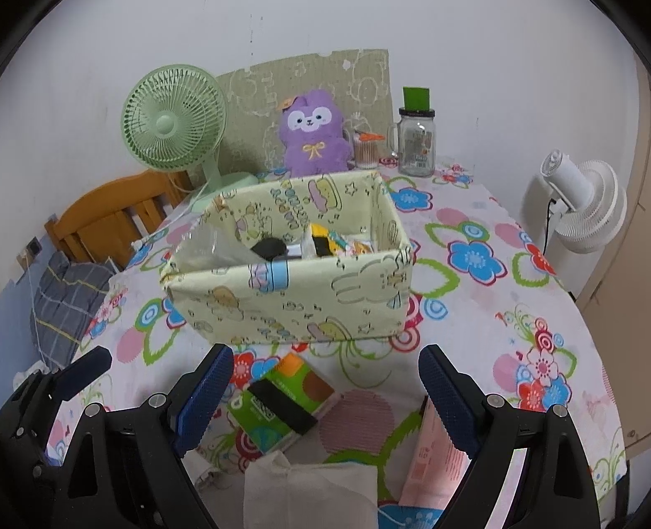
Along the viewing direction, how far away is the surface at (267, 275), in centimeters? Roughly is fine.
Somewhere near 16cm.
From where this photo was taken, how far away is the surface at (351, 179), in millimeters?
Looks like 273mm.
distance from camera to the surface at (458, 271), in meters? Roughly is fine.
That's 0.27m.
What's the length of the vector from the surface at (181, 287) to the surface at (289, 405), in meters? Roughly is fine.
I get 0.12m.
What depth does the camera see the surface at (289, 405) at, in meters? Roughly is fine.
Close to 0.16m.
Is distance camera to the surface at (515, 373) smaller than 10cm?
no
